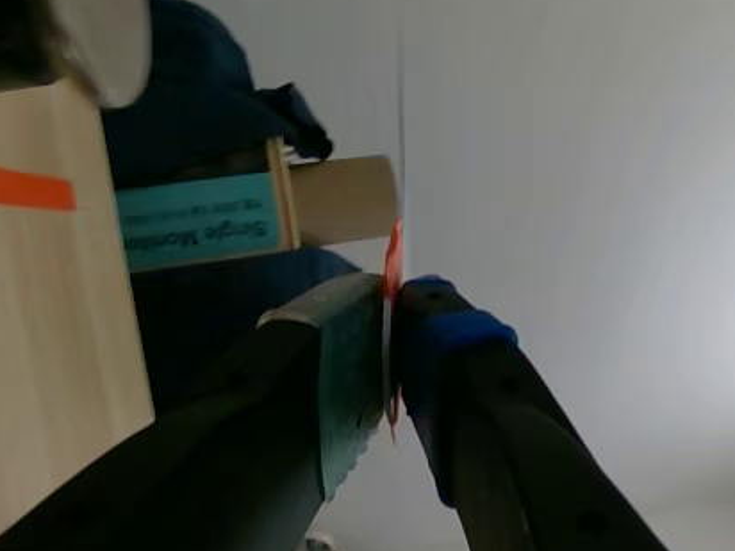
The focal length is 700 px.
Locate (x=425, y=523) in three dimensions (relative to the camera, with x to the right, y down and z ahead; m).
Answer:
(0.193, 0.820, 2.290)

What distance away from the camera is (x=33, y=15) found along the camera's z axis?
0.414 ft

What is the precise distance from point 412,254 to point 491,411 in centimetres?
125.6

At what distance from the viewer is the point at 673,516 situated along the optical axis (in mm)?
2331

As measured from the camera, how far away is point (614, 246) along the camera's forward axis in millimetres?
1325

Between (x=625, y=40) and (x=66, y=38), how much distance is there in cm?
102.6

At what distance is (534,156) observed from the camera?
116.0cm

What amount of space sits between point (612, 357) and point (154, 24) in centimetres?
131.7

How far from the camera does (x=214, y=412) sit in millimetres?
84

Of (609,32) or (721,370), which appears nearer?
(609,32)

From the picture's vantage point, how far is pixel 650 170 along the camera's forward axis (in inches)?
46.48

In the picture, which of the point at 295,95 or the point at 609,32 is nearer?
the point at 295,95

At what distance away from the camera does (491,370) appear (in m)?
0.093

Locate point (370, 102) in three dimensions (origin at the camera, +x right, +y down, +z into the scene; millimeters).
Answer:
(6, -267, 1088)

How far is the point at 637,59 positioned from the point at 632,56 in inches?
0.47

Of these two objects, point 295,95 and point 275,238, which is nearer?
point 275,238

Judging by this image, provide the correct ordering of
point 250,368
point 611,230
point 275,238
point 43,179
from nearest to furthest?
point 250,368, point 43,179, point 275,238, point 611,230

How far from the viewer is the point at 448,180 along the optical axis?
1.201m

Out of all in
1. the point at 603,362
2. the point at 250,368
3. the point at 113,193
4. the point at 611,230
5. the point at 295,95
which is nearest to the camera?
the point at 250,368

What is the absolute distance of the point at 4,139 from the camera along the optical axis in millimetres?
396

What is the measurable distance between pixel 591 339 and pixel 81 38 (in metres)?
1.538

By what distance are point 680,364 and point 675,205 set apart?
564 millimetres

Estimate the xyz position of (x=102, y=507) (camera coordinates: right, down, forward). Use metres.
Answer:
(-0.024, 0.022, 0.068)
